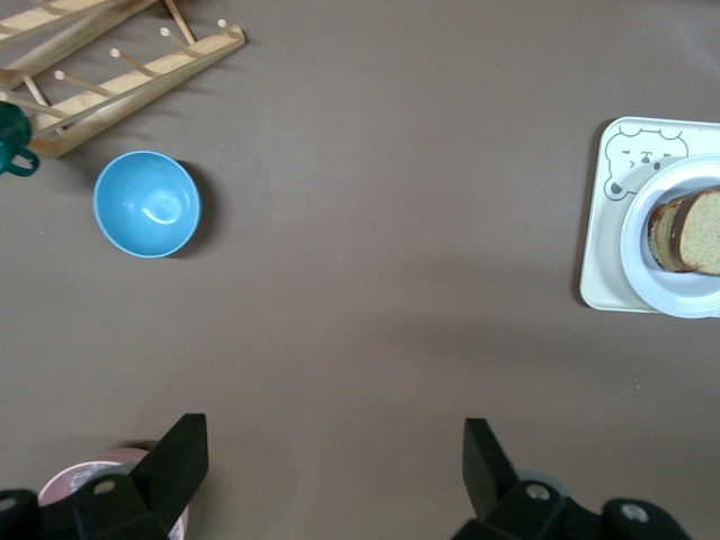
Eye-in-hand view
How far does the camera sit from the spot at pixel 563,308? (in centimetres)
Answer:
63.0 centimeters
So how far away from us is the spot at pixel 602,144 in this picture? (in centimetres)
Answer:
59.7 centimeters
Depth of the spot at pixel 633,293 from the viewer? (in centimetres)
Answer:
62.9 centimeters
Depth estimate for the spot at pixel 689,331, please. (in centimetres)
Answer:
63.9 centimeters
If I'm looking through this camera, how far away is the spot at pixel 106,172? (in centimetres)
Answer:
54.1 centimeters
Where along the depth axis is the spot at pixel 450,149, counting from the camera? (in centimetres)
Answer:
59.5 centimeters
